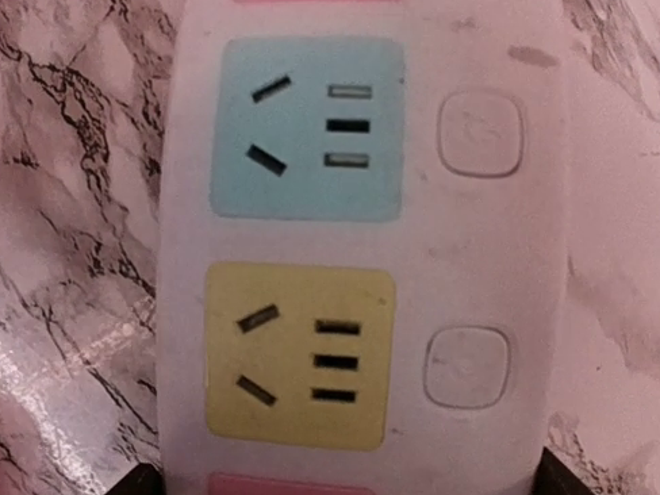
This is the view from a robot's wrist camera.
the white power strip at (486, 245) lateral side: right
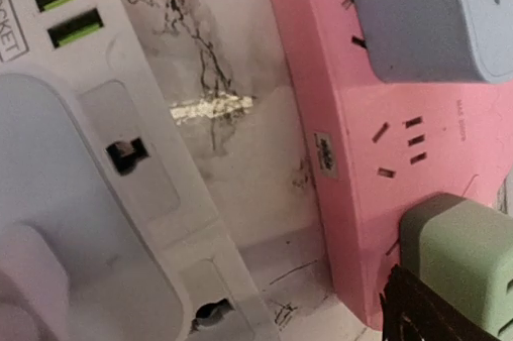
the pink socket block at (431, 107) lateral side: right
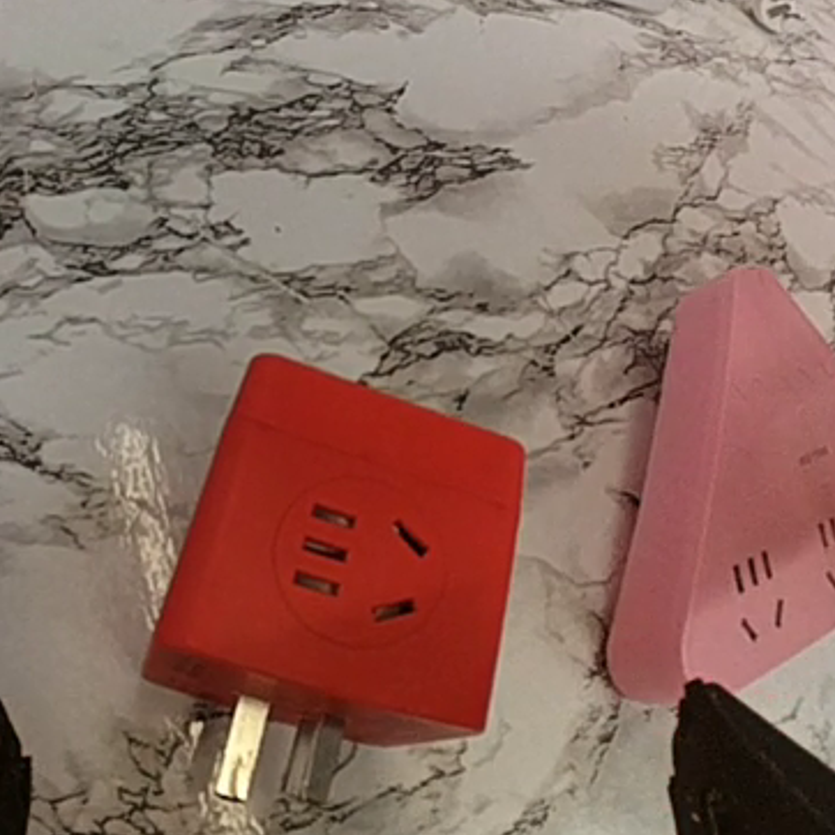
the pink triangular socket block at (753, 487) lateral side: right
